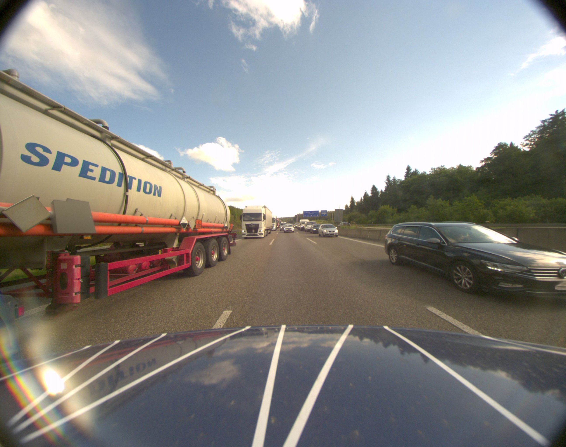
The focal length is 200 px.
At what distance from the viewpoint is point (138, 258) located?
6.27 meters

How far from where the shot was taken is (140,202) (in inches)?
160

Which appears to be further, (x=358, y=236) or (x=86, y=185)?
(x=358, y=236)

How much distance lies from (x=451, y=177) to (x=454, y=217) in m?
47.0

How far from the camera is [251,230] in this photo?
22389mm

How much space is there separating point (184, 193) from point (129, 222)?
230cm

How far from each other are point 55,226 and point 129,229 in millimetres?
1118

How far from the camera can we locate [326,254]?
10.6 meters

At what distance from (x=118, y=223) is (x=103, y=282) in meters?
1.14

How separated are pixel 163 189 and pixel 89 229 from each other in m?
2.33

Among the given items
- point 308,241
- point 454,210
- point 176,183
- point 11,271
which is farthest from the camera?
point 454,210

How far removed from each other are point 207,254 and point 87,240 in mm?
4223

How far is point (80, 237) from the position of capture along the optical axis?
2866 millimetres

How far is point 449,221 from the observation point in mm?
35367

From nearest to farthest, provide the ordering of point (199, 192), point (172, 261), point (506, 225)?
point (172, 261)
point (199, 192)
point (506, 225)

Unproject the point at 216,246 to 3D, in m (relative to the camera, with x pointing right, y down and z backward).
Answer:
(-2.68, 0.81, -7.83)

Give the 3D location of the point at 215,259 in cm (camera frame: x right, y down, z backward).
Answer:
(-269, 133, -777)

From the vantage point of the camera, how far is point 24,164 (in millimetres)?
2302

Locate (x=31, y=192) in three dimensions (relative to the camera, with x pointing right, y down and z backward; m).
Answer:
(-3.03, -0.40, -2.38)

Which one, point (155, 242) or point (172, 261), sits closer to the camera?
point (172, 261)

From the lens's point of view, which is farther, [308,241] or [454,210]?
[454,210]

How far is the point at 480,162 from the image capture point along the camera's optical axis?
64773 mm

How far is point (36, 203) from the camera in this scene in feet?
8.04
